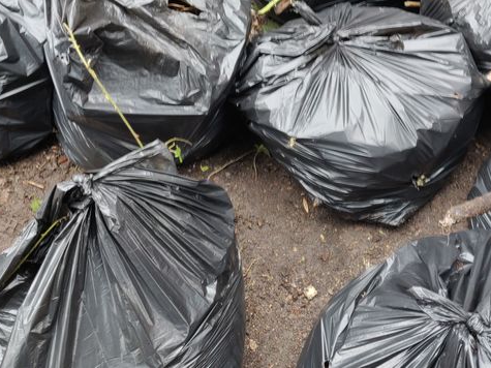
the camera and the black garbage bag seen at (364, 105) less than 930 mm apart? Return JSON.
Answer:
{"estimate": false}
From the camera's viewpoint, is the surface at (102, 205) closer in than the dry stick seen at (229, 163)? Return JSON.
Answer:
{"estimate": true}
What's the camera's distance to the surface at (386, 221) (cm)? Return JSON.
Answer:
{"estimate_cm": 167.0}
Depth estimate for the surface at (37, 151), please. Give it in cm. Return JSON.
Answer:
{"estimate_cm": 181.2}
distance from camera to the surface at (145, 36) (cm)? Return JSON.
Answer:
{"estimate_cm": 154.4}
